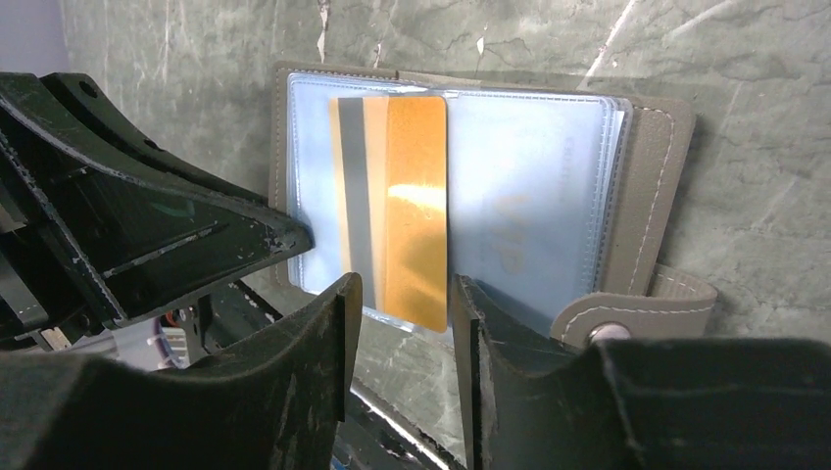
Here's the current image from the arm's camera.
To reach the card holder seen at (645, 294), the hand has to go right.
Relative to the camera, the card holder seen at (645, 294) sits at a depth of 11.3 cm.
